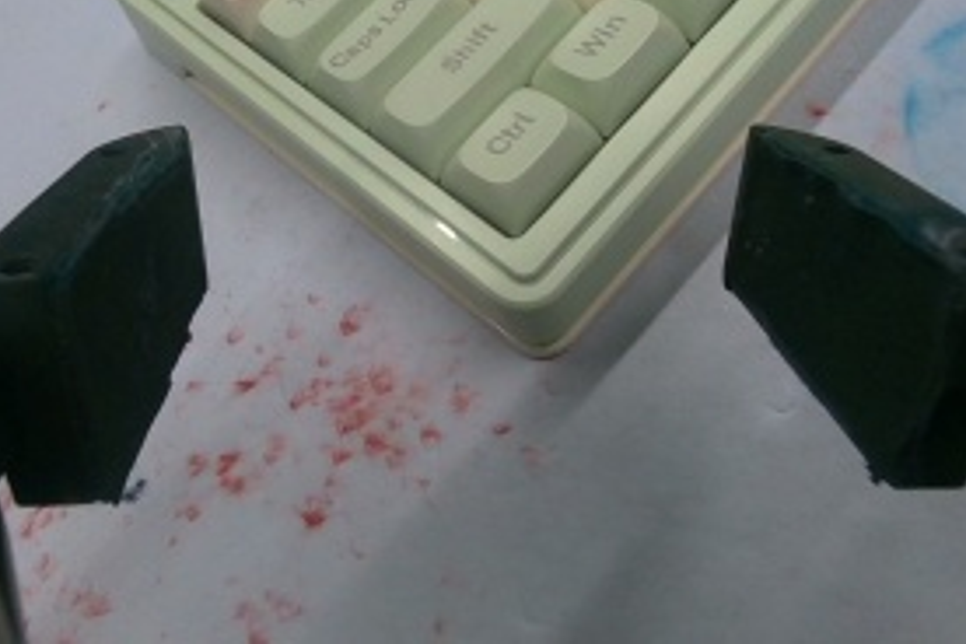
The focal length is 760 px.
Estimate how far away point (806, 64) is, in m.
0.14
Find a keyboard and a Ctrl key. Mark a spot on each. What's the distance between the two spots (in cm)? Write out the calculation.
Keyboard: pixel (502, 1), depth ≈ 13.7 cm
Ctrl key: pixel (533, 145), depth ≈ 12.1 cm
Difference across the image ≈ 2.8 cm
Depth difference = 13.7 − 12.1 = 1.6 cm
Distance = √(difference across the image² + depth difference²) = √(2.8² + 1.6²) = 3.2 cm
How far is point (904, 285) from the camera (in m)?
0.08
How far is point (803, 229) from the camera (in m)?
0.09
